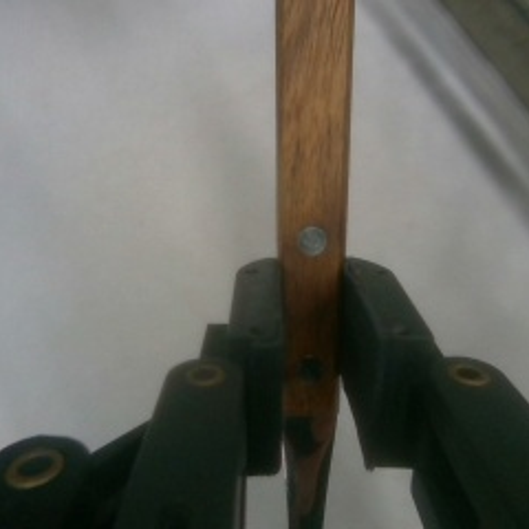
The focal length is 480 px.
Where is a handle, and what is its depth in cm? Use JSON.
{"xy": [314, 166], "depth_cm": 8.5}
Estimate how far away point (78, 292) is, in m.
0.177
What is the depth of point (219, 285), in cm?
17.0
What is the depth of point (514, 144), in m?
0.167
